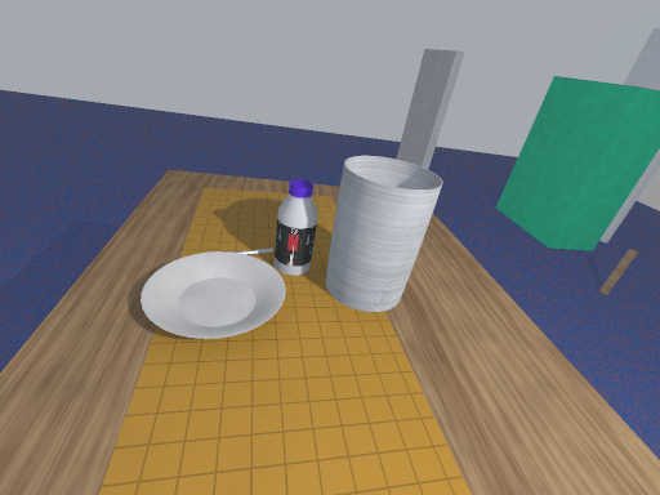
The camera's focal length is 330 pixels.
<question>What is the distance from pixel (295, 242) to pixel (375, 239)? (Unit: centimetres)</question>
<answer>11.8cm</answer>
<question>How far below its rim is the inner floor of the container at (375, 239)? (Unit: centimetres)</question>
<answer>15.9cm</answer>
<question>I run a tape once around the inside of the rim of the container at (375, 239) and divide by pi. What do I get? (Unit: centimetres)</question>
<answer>11.0cm</answer>
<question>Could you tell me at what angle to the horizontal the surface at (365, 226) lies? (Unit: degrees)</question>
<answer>89 deg</answer>
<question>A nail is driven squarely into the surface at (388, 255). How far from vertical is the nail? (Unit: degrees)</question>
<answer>89 deg</answer>
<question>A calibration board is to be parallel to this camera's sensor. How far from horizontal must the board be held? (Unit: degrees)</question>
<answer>60 deg</answer>
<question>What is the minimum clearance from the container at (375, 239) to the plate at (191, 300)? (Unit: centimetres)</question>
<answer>6.2cm</answer>
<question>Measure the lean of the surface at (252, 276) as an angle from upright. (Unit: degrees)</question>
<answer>61 deg</answer>
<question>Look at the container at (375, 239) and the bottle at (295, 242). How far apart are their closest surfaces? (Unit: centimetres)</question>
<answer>2.5cm</answer>
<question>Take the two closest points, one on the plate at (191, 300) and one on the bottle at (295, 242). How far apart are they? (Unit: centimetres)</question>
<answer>2.2cm</answer>
